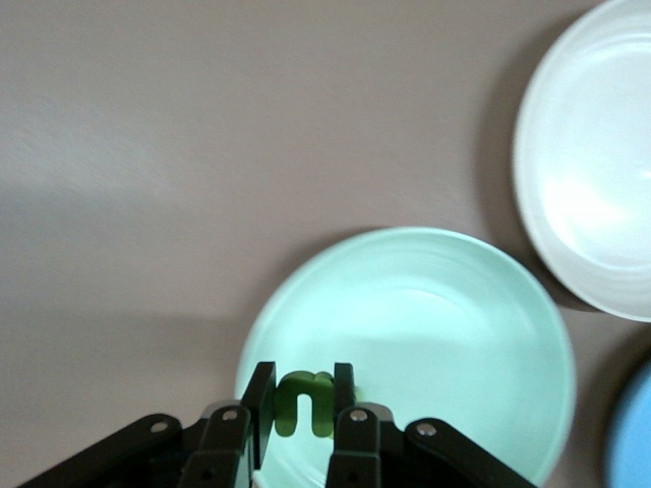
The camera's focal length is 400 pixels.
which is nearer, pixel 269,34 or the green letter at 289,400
The green letter at 289,400, it seems.
